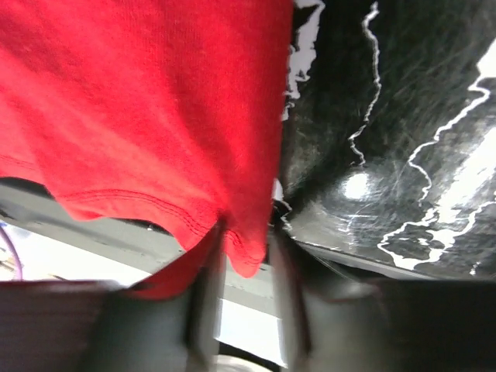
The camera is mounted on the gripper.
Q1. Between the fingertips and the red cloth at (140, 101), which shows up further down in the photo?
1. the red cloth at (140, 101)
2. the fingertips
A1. 2

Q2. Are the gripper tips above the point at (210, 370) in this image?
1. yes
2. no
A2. 1

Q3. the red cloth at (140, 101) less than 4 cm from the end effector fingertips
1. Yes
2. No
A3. 2

